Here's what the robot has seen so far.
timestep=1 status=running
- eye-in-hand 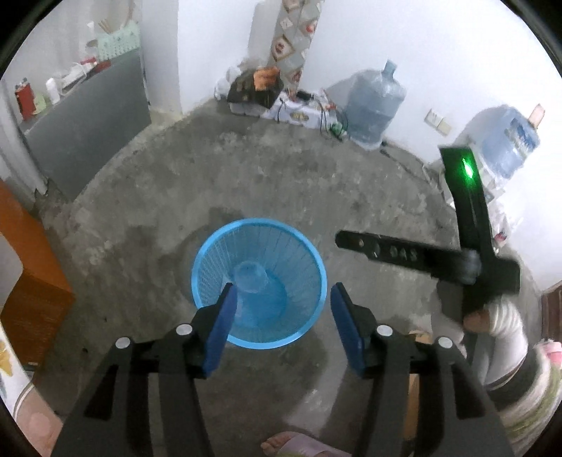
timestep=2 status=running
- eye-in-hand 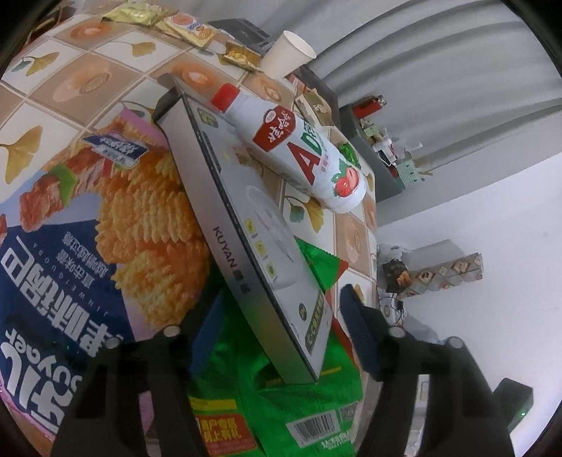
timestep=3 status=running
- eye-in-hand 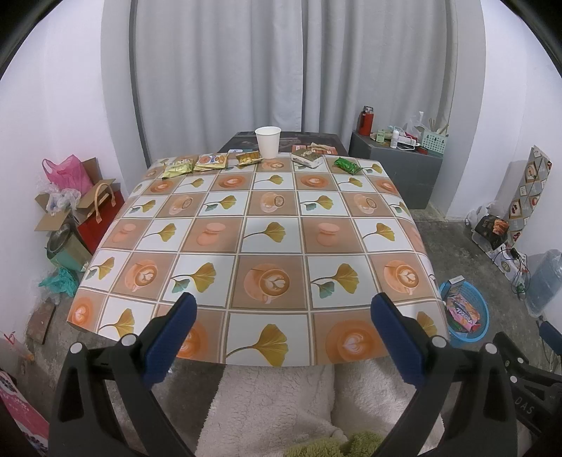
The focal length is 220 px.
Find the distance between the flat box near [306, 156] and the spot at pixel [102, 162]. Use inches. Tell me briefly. That's roughly 45.8 inches.
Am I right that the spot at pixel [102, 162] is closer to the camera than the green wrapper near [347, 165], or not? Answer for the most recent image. No
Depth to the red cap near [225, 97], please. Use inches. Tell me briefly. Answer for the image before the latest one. About 6.2 inches from the camera.
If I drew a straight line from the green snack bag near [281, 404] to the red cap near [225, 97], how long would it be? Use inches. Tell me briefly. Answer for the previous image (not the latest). About 9.8 inches.
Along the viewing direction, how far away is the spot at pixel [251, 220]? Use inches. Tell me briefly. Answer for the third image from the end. It's roughly 17.0 inches from the lens.
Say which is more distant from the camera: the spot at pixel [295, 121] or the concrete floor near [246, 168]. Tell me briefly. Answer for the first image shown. The more distant is the spot at pixel [295, 121].
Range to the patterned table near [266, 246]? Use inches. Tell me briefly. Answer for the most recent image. The depth is 13.3 inches.
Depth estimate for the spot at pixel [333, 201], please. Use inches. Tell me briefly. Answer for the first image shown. The camera is 30.8 inches from the spot at pixel [333, 201].
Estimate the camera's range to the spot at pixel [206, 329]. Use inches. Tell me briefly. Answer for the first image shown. The spot at pixel [206, 329] sits about 3.1 inches away.
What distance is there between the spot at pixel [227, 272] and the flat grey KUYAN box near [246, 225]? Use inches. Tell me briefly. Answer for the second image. 1.0 inches or so.
